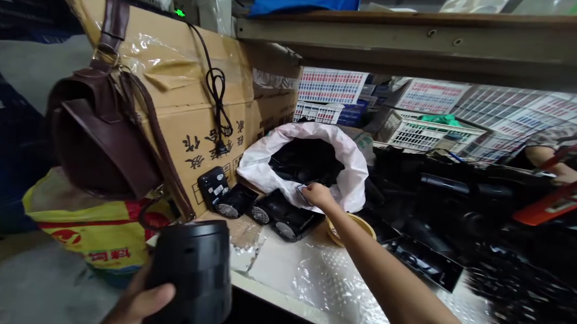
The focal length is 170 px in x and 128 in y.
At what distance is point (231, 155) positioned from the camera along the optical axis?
44.4cm

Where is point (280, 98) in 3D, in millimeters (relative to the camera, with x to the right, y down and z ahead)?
(-37, -358, 688)

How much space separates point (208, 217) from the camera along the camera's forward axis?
15.92 inches

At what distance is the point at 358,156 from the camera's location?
1.467 ft

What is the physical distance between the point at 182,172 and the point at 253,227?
240mm

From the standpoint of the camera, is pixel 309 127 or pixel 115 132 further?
pixel 309 127

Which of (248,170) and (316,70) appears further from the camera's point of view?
(316,70)

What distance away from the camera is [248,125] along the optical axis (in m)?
0.462

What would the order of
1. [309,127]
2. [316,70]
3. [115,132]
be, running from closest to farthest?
[115,132]
[309,127]
[316,70]

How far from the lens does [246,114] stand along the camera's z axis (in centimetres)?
42.7

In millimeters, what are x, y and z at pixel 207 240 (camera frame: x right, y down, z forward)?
(-82, 105, 164)

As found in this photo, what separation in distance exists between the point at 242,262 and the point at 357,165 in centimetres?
38.3

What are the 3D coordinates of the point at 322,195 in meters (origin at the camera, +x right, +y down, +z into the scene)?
(0.077, 0.102, 0.404)

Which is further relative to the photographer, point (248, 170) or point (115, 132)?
point (248, 170)

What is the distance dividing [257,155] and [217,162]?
133 millimetres

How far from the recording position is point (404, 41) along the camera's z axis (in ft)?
0.850

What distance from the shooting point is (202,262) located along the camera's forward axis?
156 mm

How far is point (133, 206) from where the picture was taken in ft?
1.411

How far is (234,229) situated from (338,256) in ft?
0.797

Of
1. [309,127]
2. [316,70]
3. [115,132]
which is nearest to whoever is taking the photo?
[115,132]

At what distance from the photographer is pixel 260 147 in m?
0.484

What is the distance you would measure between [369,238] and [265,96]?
56.5 cm

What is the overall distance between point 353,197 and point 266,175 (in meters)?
0.251
